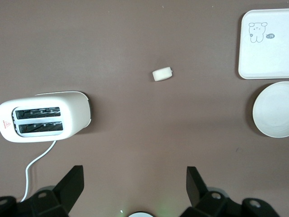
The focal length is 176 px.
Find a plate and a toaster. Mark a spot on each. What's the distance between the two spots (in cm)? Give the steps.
Plate: at (272, 109), depth ≈ 62.5 cm
Toaster: at (44, 117), depth ≈ 51.4 cm
Offset in the image plane ≈ 75.5 cm
Depth offset = 62.5 − 51.4 = 11.1 cm
Straight-line distance = √(offset in the image plane² + depth offset²) = √(75.5² + 11.1²) = 76.3 cm
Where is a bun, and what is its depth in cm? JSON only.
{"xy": [162, 74], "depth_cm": 59.1}
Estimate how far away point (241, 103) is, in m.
0.627
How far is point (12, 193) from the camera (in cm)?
71.2
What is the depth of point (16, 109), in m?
0.496
